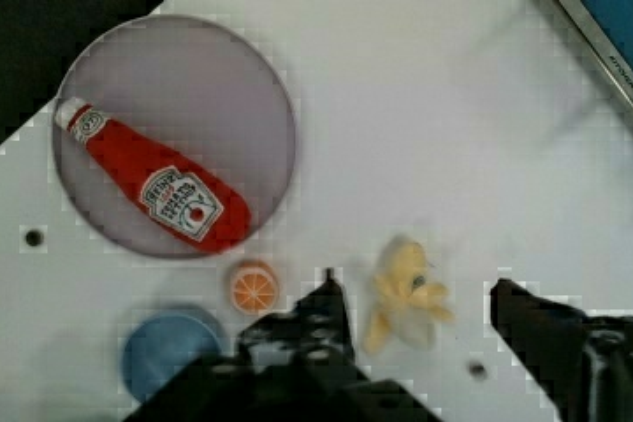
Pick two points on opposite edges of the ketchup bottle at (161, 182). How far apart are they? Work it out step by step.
Actual size ≈ 22.1 cm
Endpoints: (59, 111), (242, 239)
Size in pixels = √((242 − 59)² + (239 − 111)²) = 223 px
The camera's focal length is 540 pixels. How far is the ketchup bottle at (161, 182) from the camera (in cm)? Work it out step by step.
Depth = focal length × actual size ÷ size in pixels = 540 × 22.1 ÷ 223 = 53.5 cm
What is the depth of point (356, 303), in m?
0.576
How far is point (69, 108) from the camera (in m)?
0.535
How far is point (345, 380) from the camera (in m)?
0.098
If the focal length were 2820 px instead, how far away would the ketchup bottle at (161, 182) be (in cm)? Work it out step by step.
Depth = focal length × actual size ÷ size in pixels = 2820 × 22.1 ÷ 223 = 279.5 cm
